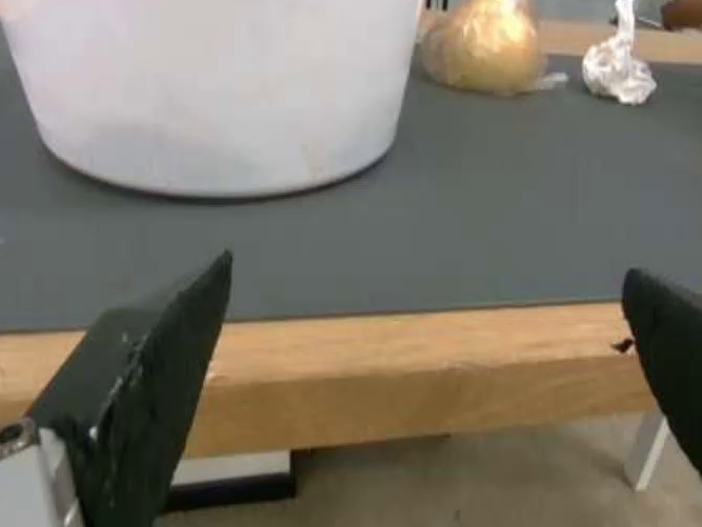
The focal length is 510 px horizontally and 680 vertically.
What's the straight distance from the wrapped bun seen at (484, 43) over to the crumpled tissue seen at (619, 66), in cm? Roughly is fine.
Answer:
About 12cm.
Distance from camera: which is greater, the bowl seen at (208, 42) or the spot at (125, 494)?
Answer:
The bowl seen at (208, 42).
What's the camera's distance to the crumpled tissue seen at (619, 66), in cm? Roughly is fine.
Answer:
About 41cm.
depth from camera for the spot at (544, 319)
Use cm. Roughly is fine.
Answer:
About 18cm.
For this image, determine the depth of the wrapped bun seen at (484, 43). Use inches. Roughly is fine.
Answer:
About 15in.
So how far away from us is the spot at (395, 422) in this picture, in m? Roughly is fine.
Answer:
About 0.17m.
